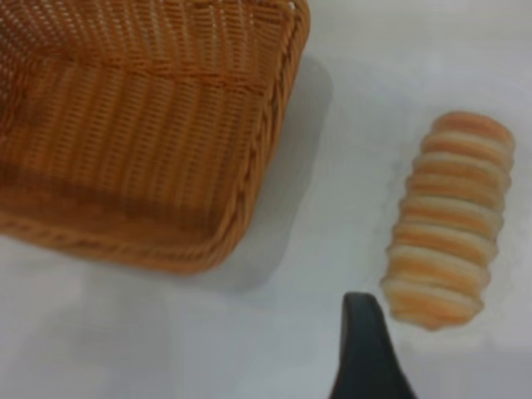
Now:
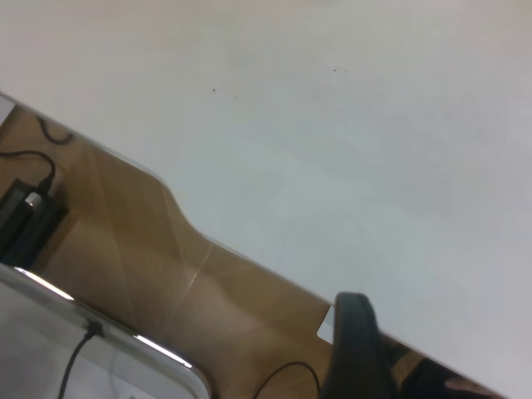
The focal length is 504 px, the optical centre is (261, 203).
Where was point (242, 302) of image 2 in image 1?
out of view
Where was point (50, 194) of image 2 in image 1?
out of view
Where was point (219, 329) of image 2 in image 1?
out of view
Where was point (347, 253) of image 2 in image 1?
out of view
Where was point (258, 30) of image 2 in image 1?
[265, 385]
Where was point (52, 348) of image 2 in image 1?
out of view
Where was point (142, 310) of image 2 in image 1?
out of view
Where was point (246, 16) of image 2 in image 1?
[248, 368]
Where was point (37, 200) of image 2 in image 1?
out of view
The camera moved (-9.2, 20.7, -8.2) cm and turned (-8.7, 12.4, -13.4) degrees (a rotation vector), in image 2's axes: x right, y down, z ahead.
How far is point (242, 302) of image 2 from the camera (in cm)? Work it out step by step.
Match in image 1: out of view, so can't triangulate
Estimated depth ≈ 114.4 cm
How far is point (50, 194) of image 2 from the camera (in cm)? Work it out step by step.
Match in image 1: out of view, so can't triangulate
Estimated depth ≈ 119.1 cm
